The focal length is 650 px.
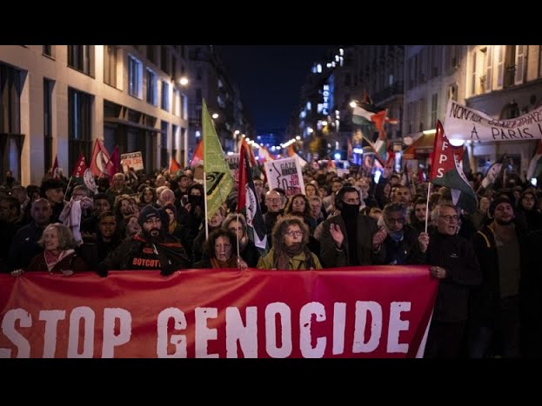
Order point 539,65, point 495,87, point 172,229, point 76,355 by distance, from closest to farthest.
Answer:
point 76,355 < point 172,229 < point 539,65 < point 495,87

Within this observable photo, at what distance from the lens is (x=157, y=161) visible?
3897cm

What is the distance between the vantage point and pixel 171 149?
46.4m

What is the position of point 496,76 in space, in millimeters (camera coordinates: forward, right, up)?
(27499, 9507, 5322)

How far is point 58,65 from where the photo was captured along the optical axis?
20433mm

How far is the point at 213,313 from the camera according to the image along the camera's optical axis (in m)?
5.65

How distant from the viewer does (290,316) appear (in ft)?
18.5

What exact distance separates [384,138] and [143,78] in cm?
2078

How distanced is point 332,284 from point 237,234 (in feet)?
3.16

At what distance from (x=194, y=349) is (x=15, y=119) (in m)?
14.0

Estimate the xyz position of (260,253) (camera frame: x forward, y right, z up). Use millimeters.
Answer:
(6755, -108, -523)

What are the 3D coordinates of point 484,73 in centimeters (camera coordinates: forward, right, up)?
(2965, 970, 590)

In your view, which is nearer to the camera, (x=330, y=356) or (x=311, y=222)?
(x=330, y=356)

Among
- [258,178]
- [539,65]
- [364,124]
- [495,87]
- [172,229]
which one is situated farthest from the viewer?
[495,87]

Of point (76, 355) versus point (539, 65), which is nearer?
point (76, 355)

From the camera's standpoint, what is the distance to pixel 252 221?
6.49 meters

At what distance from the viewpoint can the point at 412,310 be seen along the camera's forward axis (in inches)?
227

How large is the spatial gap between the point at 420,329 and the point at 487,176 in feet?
28.5

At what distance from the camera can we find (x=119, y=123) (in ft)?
94.2

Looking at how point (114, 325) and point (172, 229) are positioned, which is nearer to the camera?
point (114, 325)

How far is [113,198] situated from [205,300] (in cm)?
672

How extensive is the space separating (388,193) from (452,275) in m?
8.29

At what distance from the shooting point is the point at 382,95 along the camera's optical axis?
55.5 metres
